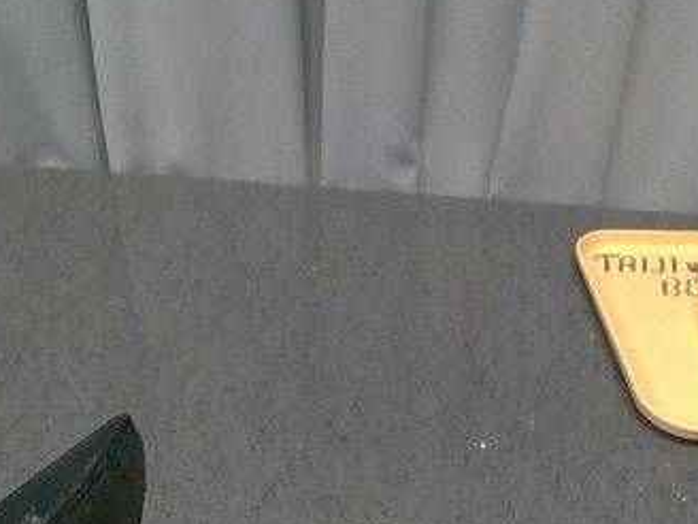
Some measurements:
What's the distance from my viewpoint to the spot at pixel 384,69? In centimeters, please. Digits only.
67.8
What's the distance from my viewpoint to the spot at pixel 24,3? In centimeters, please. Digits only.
69.4
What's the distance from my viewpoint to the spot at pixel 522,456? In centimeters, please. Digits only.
46.1
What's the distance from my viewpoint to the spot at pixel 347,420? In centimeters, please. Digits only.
48.8
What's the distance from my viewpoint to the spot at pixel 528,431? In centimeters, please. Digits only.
48.1
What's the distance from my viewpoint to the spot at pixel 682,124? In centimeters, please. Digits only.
67.7
